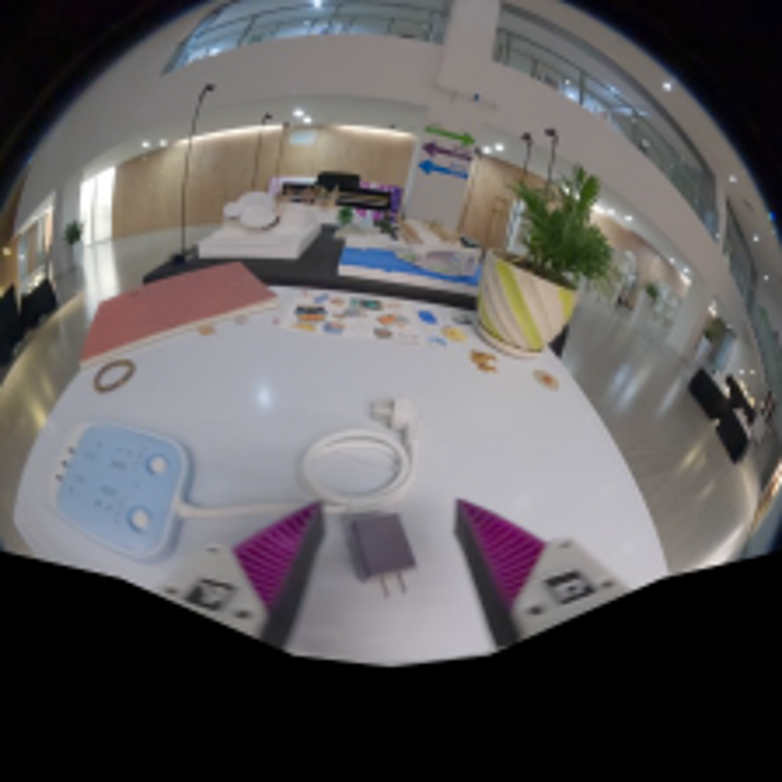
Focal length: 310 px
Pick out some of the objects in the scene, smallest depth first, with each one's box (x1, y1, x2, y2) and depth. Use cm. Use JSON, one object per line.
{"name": "potted green plant", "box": [478, 164, 618, 356], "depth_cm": 41.7}
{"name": "red notebook", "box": [80, 262, 276, 367], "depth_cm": 43.9}
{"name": "sticker sheet", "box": [279, 290, 475, 353], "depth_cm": 48.8}
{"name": "white device", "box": [199, 192, 321, 258], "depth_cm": 77.7}
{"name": "black chair", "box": [318, 171, 360, 192], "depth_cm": 305.0}

